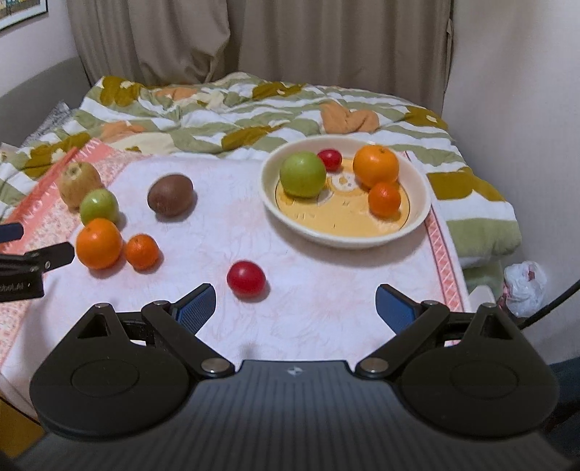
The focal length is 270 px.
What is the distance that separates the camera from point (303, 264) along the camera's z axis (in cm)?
25.4

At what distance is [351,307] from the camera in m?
0.221

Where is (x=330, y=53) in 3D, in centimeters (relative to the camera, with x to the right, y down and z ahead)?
(19.0, -86.1, 117.2)

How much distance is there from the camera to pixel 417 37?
101.6cm

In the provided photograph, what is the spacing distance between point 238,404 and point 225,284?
0.659 feet

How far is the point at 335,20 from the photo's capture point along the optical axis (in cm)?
103.5

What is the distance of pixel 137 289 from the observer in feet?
0.749

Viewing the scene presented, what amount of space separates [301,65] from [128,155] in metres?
1.127

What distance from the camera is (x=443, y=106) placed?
44.31 inches

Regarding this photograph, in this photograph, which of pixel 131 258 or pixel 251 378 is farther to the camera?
pixel 131 258

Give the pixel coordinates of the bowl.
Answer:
(417, 221)

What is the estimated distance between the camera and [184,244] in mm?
271

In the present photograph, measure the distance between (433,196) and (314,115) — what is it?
590 millimetres

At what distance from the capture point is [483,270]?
0.485m

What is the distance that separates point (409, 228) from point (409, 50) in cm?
132.2

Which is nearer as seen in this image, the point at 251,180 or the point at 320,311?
the point at 320,311

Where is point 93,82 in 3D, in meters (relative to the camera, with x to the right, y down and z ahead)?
(-1.282, -0.903, 1.201)

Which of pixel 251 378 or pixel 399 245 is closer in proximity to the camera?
pixel 251 378
